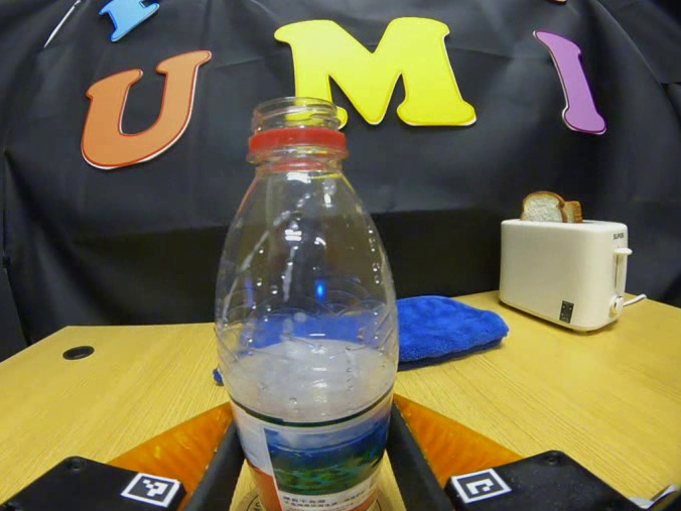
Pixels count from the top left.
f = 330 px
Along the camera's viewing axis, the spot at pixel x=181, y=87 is 49.2 centimetres out.
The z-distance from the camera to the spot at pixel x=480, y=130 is 49.8 centimetres.
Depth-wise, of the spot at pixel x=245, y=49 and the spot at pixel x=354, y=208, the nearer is the spot at pixel x=354, y=208.
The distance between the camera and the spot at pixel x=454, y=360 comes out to 32.7 centimetres.
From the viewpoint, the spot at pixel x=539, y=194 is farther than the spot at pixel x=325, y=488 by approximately 34.1 centimetres.
